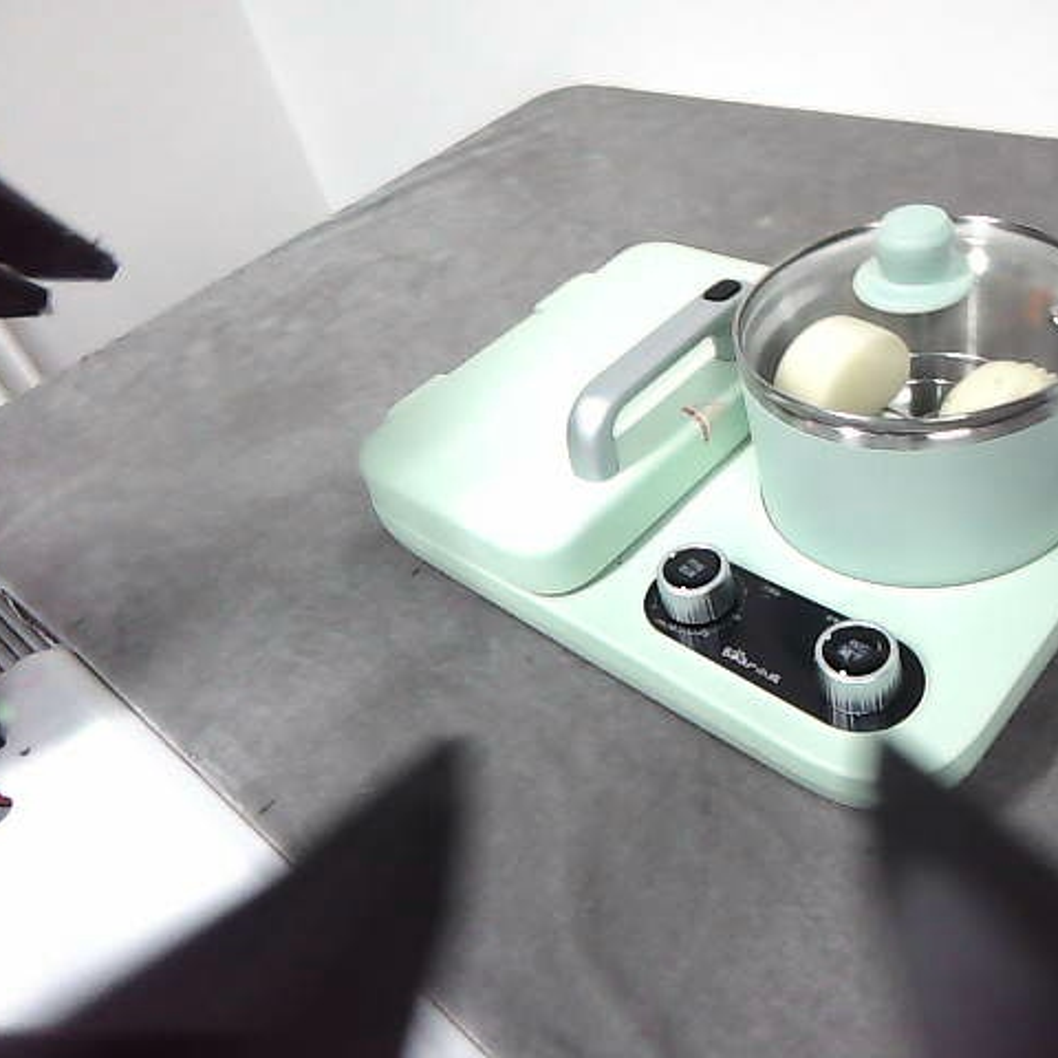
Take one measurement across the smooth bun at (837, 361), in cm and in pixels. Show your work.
Physical size ≈ 5.5 cm
Edges: (790, 344), (900, 385)
Apparent size = √((900 - 790)² + (385 - 344)²) = 117 px
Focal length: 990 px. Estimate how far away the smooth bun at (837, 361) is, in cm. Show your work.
Distance from the camera = focal length × physical size / apparent size = 990 × 5.5 / 117 = 46.5 cm
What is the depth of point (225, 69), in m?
1.453
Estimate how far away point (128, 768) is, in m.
0.516
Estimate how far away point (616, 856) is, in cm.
42.6
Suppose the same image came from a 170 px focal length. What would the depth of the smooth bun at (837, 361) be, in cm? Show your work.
Distance from the camera = focal length × physical size / apparent size = 170 × 5.5 / 117 = 8.0 cm
